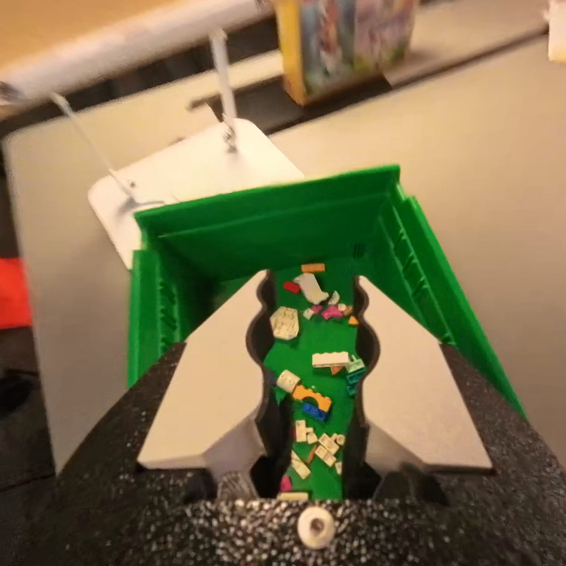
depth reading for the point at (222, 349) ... 3.6 inches.
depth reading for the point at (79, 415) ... 11.1 inches.
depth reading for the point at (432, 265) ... 8.5 inches.
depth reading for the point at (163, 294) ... 9.9 inches.
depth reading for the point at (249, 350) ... 3.6 inches.
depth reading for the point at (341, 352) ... 10.6 inches.
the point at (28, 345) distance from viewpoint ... 45.5 inches.
